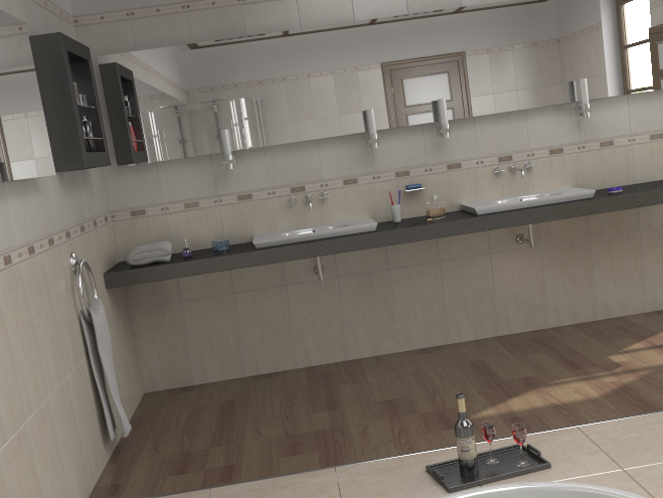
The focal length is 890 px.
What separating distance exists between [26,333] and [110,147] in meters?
2.04

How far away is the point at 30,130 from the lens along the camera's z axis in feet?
11.1

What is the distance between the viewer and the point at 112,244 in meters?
4.96

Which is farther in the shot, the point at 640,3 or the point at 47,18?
the point at 640,3

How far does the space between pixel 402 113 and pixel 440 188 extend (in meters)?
0.49

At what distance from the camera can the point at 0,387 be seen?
2824mm

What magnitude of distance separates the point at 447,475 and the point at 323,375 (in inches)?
70.4

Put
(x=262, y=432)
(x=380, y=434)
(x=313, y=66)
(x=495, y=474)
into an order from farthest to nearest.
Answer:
(x=313, y=66) → (x=262, y=432) → (x=380, y=434) → (x=495, y=474)

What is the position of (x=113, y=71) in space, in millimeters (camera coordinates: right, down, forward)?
(-1175, -952, 4897)

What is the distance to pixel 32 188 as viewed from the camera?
3.57m

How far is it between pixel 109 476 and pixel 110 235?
1546 mm

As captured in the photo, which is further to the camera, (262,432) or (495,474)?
(262,432)

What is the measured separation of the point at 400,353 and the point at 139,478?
1934 millimetres

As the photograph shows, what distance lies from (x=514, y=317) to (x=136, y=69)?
257 centimetres

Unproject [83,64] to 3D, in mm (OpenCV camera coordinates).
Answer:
(-1215, -899, 4454)

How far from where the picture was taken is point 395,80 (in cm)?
500

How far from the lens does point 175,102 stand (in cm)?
493

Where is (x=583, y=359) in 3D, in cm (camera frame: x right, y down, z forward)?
(129, 57, 453)

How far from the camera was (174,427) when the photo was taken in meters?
4.43

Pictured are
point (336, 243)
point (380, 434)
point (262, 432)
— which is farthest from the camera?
point (336, 243)

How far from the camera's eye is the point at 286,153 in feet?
16.7

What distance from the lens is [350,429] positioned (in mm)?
3987

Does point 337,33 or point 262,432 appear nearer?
point 262,432
